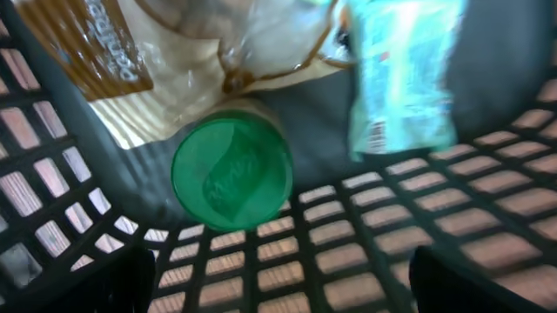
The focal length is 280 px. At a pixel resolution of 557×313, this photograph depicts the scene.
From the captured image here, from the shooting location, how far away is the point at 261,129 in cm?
14.5

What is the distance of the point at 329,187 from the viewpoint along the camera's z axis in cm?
22.5

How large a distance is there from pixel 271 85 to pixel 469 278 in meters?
0.172

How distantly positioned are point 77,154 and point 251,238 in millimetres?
144

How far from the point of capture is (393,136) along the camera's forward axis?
0.212 m

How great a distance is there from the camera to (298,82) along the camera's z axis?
21.2cm

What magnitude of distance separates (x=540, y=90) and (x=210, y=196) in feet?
0.841

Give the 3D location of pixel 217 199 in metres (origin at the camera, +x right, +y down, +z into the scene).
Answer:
(-0.034, 0.023, 0.155)

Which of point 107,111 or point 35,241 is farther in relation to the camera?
point 107,111

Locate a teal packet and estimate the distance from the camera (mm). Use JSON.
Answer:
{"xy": [400, 78], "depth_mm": 194}

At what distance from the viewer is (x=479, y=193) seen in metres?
0.171

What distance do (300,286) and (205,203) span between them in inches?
2.67

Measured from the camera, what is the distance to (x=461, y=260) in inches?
5.36

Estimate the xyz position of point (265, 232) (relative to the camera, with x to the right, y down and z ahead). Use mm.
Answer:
(-10, 53, 199)

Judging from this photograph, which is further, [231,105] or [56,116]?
[56,116]

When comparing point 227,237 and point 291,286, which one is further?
point 227,237

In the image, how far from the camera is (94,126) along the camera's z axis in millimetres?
218

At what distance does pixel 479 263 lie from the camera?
132 millimetres
